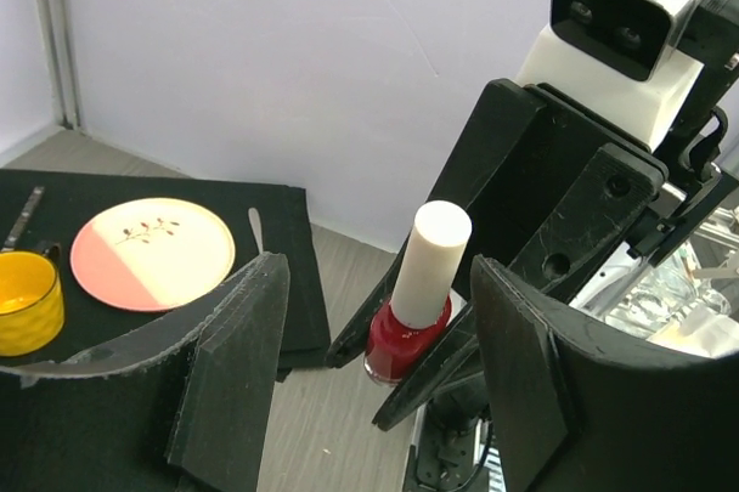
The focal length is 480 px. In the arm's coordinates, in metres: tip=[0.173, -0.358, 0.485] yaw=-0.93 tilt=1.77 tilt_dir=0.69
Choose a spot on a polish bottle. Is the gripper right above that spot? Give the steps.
Polish bottle: pixel (405, 341)
Where the gripper would land: (353, 335)
Gap right in the picture ~ 0.014 m
Gap up in the picture ~ -0.012 m
Picture right, in the arm's axes = (cos(yaw), sin(yaw)) = (cos(-0.93), sin(-0.93)) = (0.598, -0.802)
Picture up, in the arm's axes = (-sin(yaw), cos(yaw)) = (0.802, 0.598)
Move = gap right * picture right + gap up * picture up = 0.014 * (0.598, -0.802) + (-0.012) * (0.802, 0.598) = (-0.001, -0.018) m
Target = tip + move = (0.173, -0.358) + (-0.001, -0.018) = (0.172, -0.376) m
Distance to move = sqrt((-0.001)**2 + (-0.018)**2) = 0.018 m
Lined up (within 0.02 m)? 0.018 < 0.02, so yes
